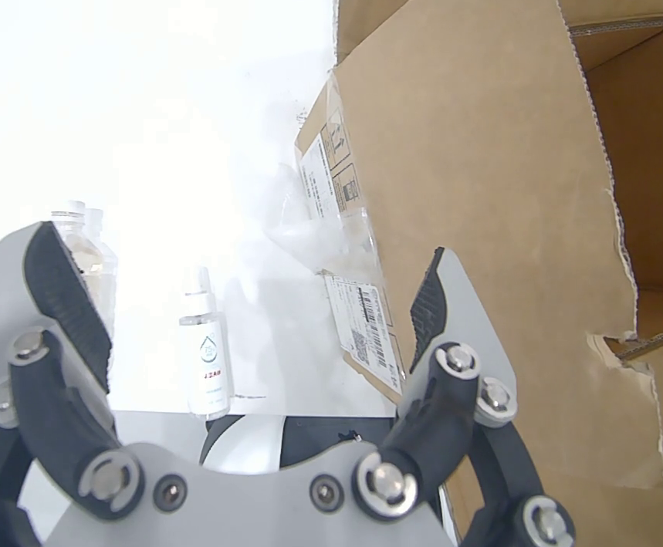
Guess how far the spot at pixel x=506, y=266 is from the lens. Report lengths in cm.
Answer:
18.3 cm
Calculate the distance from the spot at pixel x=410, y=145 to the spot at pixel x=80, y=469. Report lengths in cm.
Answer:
19.9 cm
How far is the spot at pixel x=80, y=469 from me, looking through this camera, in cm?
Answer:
6.0 cm
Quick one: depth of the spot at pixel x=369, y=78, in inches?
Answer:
8.6 in
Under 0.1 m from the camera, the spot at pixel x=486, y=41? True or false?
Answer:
False
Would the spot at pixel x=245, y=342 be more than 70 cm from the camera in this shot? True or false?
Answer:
False
